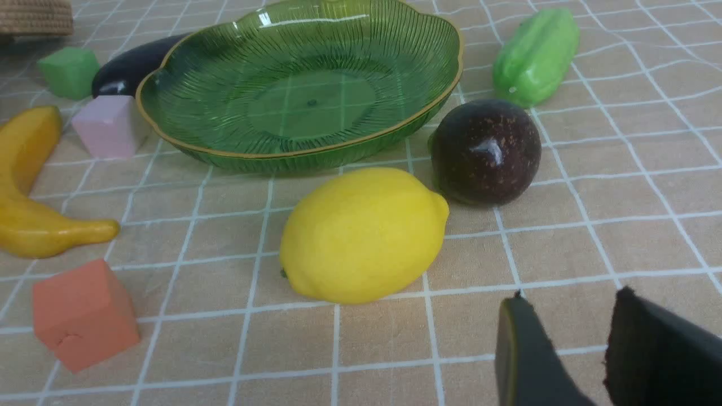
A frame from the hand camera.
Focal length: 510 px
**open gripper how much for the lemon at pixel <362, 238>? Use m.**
Roughly 0.062 m.

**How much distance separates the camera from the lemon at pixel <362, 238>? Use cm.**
Somewhere near 23.1 cm.

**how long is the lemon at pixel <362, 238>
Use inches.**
I'd guess 3.5 in.

